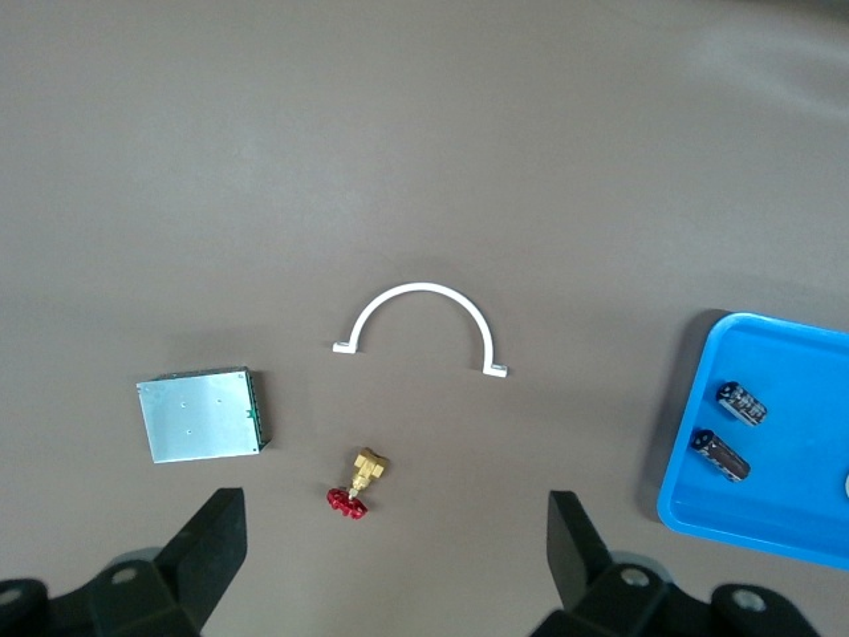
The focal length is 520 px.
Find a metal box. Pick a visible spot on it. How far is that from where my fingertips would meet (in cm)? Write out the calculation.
Where the fingertips would meet: pixel (396, 518), depth ≈ 16.4 cm
Metal box: pixel (202, 414), depth ≈ 58.8 cm
Forward = object depth − fingertip depth = 58.8 − 16.4 = 42.4 cm
Right of the fingertips ≈ -25.0 cm
Down from the fingertips ≈ 4.2 cm
Total distance = √(forward² + right² + down²) = √(42.4² + (-25.0)² + 4.2²) = 49.4 cm
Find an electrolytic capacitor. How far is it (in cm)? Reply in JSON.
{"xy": [706, 443], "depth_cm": 57.5}
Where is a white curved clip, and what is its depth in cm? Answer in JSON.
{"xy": [342, 348], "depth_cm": 58.1}
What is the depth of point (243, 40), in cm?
56.1
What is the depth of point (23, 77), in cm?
57.7
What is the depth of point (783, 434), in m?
0.59
